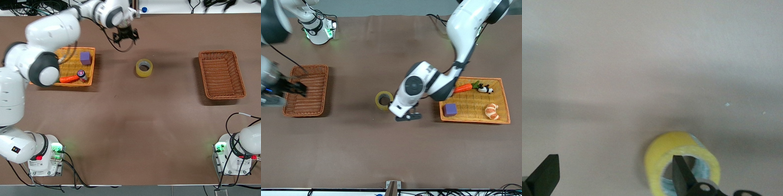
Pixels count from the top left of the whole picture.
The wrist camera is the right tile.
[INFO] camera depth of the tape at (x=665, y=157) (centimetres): 27
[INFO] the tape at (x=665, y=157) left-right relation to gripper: right
